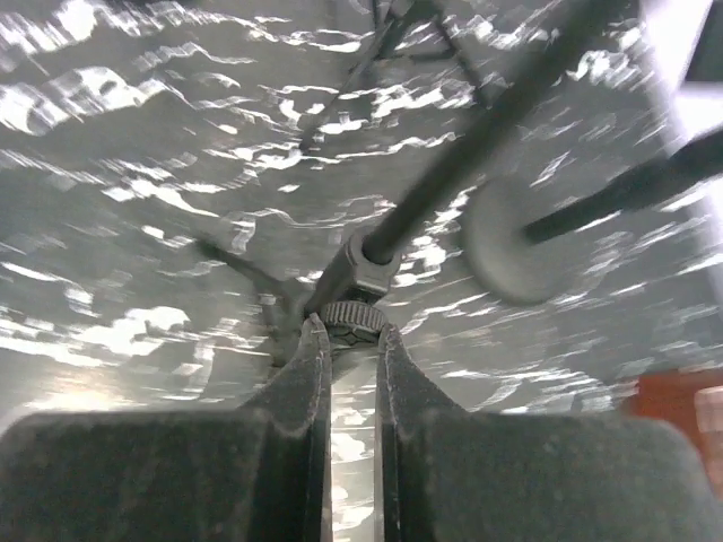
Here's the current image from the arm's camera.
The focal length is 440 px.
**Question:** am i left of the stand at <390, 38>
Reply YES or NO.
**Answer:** YES

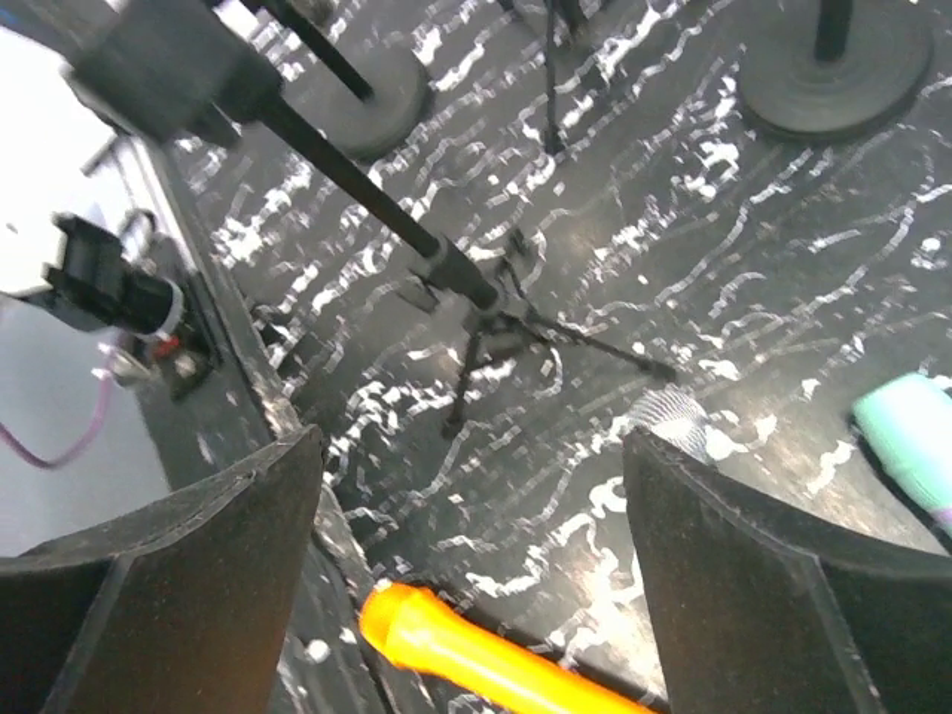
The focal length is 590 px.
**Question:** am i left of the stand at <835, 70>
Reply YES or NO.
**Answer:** YES

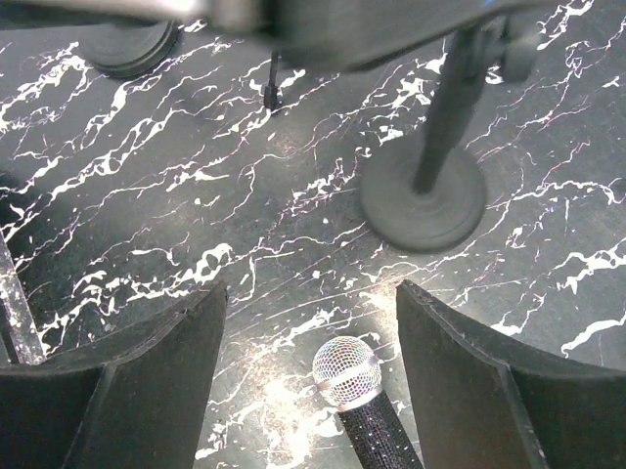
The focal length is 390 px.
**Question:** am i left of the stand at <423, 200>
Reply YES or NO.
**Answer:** YES

